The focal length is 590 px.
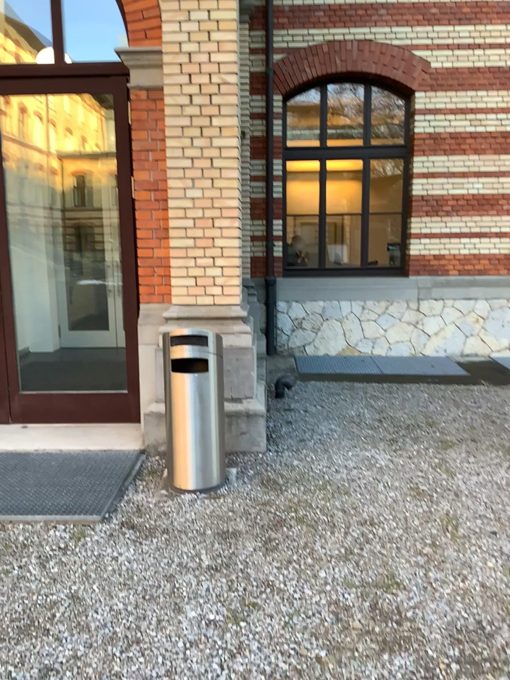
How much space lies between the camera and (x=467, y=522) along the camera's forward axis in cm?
335

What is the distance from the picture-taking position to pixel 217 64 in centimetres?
409

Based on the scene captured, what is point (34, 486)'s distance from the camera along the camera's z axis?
12.1ft

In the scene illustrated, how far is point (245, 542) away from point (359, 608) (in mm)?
737

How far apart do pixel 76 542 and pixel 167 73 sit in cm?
314

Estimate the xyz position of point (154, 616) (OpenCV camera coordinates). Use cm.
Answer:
(-42, 116, 247)

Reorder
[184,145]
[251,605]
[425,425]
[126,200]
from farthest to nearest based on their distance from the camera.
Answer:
[425,425] > [126,200] > [184,145] > [251,605]

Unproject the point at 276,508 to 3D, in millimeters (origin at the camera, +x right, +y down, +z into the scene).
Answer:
(124, 994, 3475)

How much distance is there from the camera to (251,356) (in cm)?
434

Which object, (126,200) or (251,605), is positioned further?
(126,200)

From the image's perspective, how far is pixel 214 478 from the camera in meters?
3.80

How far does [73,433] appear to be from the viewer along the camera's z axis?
476cm

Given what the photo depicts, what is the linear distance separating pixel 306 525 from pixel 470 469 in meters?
1.47

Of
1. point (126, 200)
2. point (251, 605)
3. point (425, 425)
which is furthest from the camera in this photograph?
point (425, 425)

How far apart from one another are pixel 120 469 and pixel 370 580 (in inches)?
74.9

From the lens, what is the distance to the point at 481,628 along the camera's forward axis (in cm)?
245

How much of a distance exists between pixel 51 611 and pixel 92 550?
50 centimetres

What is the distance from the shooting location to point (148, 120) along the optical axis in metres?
4.53

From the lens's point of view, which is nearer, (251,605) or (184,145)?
(251,605)

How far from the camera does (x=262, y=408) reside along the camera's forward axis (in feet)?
14.7

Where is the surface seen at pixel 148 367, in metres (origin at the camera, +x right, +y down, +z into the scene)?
(-0.86, 0.22, 4.73)

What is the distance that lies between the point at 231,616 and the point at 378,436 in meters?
2.56

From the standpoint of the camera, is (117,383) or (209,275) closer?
(209,275)
